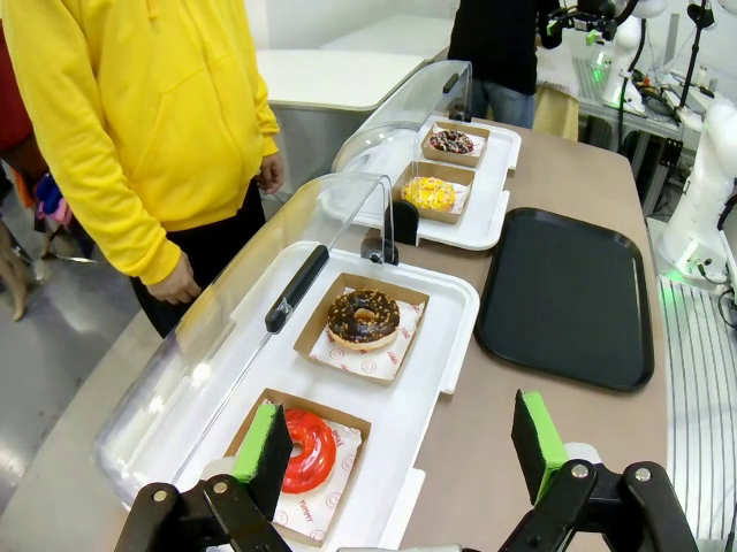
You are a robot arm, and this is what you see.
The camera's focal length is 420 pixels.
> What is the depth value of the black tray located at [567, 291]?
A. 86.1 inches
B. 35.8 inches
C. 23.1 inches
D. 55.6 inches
C
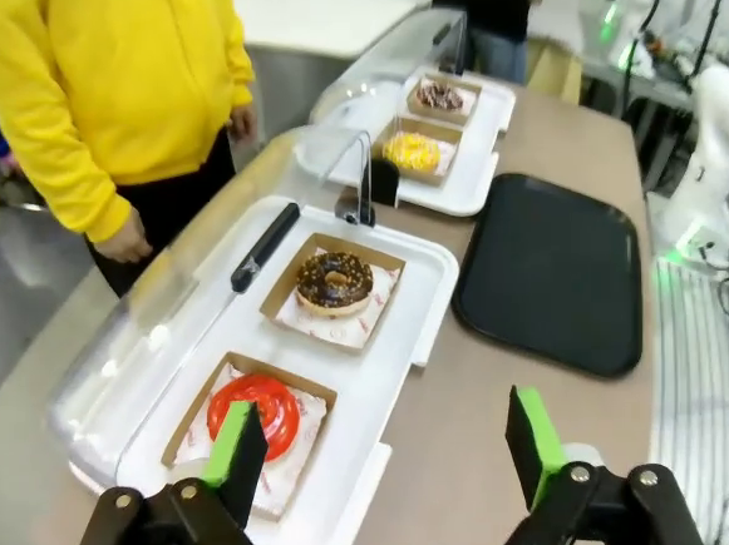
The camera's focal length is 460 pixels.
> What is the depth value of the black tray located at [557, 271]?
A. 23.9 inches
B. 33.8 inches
A
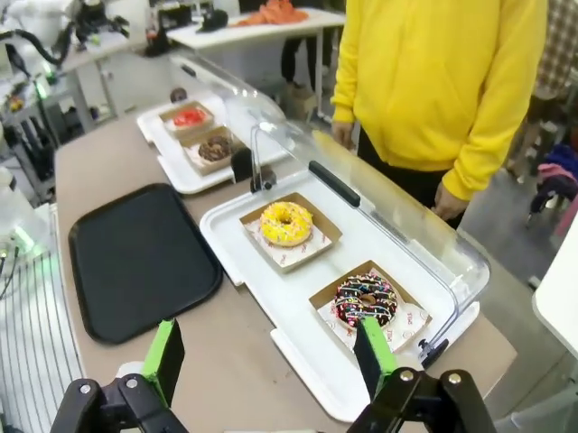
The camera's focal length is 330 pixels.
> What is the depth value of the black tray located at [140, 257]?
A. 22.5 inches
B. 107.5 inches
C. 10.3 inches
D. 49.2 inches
A
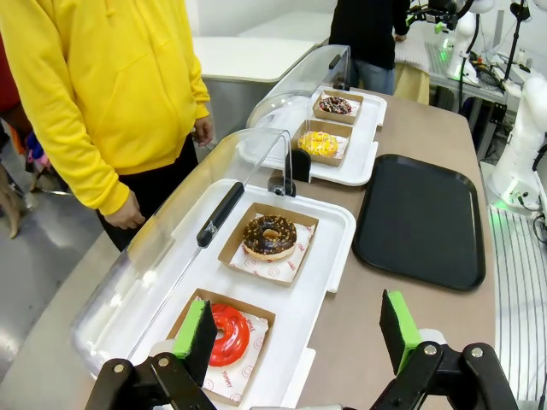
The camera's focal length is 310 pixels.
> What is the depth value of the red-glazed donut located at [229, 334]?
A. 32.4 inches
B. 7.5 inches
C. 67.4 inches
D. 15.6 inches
D
